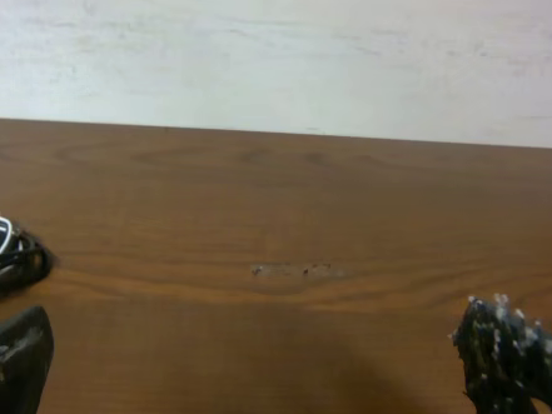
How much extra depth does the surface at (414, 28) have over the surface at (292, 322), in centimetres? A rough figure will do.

23

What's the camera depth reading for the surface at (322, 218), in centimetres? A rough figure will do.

43

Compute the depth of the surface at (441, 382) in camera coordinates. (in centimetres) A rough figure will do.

28

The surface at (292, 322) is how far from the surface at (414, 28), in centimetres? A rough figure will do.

43

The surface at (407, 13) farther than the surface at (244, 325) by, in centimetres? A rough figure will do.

23

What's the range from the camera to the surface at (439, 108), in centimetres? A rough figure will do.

61

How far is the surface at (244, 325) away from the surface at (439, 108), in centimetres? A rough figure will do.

46

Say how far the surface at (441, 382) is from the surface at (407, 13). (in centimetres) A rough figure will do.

45

